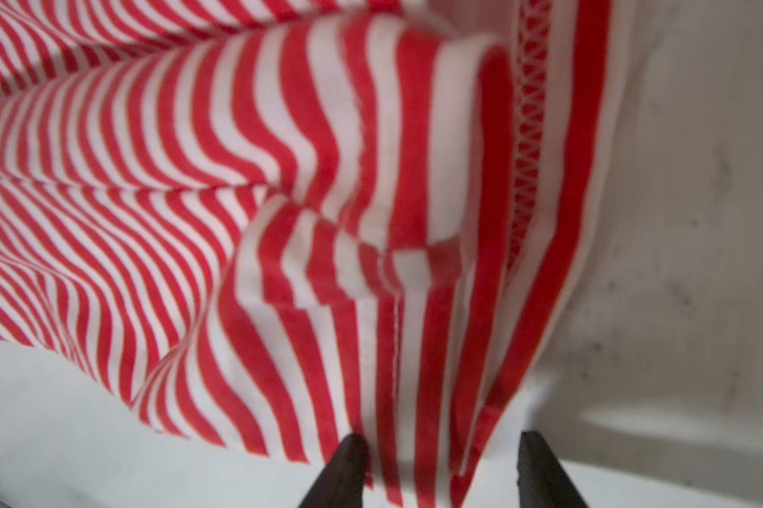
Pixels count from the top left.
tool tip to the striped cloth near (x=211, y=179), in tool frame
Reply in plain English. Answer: About 49 mm to the left, 59 mm up and 22 mm forward.
